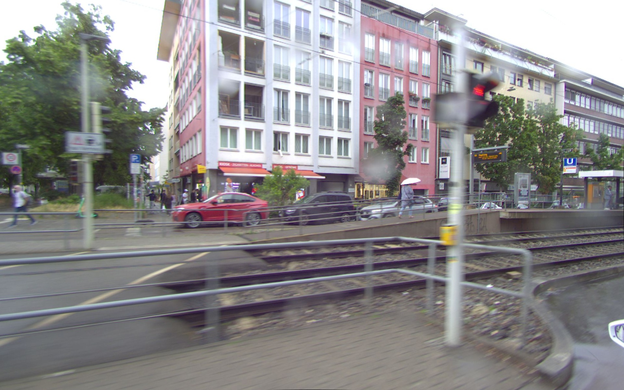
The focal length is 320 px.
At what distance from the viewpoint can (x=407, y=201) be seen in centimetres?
1444

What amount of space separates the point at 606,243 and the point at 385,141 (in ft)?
46.7

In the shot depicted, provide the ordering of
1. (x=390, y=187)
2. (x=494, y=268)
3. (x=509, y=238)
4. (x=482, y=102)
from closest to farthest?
(x=482, y=102) < (x=494, y=268) < (x=509, y=238) < (x=390, y=187)

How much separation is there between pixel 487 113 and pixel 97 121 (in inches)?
899

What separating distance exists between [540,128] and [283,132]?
28.4 metres

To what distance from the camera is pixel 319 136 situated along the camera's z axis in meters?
25.2

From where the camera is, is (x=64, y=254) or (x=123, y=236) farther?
(x=123, y=236)

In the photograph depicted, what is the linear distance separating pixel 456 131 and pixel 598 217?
88.7 ft

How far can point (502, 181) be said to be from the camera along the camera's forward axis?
99.7ft

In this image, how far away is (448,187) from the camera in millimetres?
3209

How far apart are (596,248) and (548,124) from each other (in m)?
28.4

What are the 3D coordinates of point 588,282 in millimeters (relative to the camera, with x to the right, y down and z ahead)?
(5500, 1647, 6415)

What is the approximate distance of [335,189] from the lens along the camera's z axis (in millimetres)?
27620

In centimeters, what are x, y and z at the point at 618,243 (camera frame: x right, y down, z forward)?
(1191, 174, 1254)

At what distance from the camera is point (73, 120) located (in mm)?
20666

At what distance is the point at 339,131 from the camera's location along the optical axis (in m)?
25.4

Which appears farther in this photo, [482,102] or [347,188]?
[347,188]

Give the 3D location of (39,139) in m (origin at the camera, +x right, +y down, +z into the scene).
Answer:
(-15.65, -3.15, 18.21)

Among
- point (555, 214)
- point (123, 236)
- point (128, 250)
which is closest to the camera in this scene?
point (128, 250)

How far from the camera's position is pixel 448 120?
3129 millimetres

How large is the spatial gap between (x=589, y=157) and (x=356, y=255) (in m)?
47.9

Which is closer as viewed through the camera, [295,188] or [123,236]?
[123,236]

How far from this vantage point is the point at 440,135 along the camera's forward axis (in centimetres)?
318
